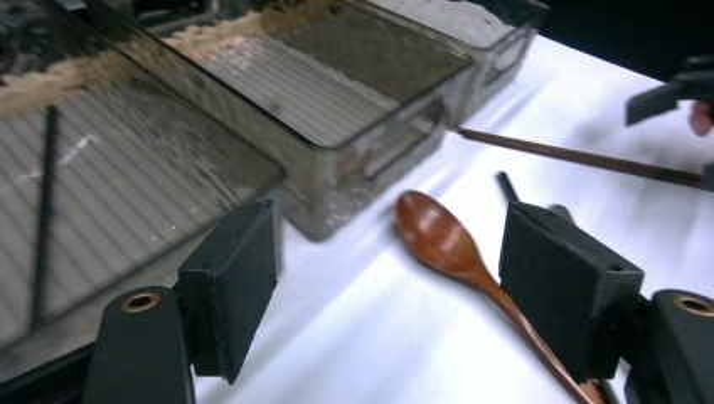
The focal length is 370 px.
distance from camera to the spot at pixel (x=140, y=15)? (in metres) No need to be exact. It's 0.31m away.
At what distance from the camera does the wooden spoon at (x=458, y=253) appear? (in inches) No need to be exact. It's roughly 9in from the lens.
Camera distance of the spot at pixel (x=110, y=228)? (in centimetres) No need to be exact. Depth: 22cm.
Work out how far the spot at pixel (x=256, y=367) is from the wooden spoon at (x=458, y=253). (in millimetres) 128mm
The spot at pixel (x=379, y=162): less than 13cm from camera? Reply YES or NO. NO
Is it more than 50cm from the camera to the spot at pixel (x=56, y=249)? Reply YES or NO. NO
